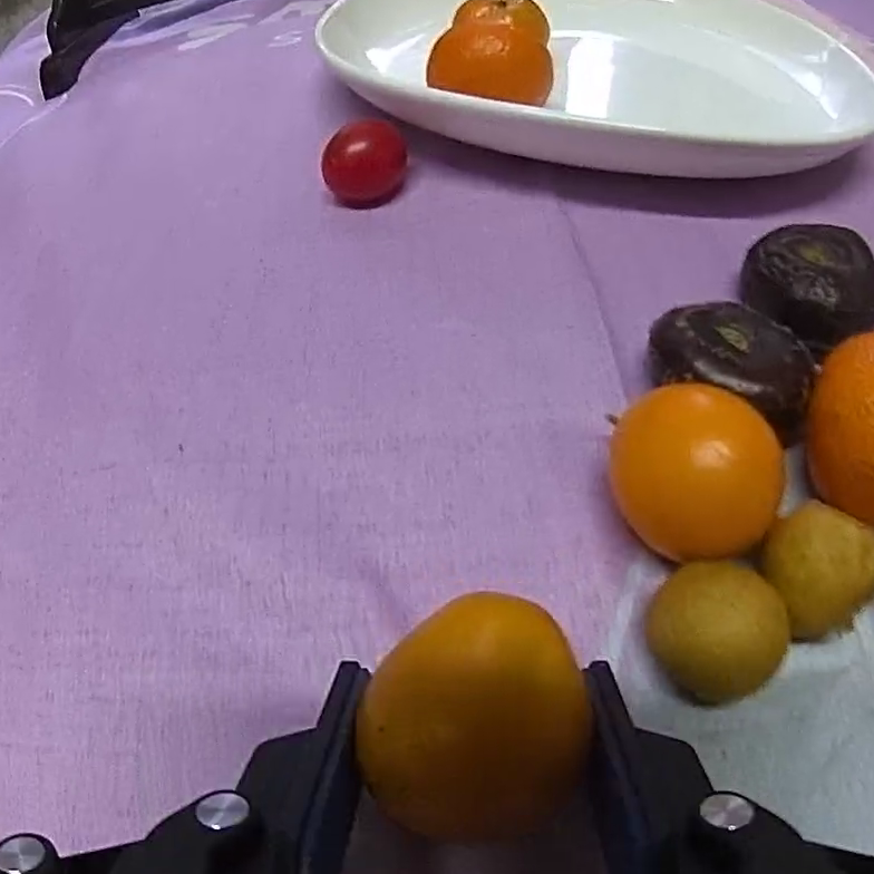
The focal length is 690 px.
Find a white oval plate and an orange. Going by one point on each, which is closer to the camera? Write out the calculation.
White oval plate: at (761, 105), depth ≈ 25.3 cm
Orange: at (475, 715), depth ≈ 9.2 cm
Depths: 9.2 < 25.3
Closer to the camera: orange
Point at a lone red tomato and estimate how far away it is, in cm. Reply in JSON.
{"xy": [363, 162], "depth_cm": 20.0}
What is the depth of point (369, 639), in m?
0.133
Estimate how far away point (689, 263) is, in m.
0.193
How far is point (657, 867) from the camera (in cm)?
7.1
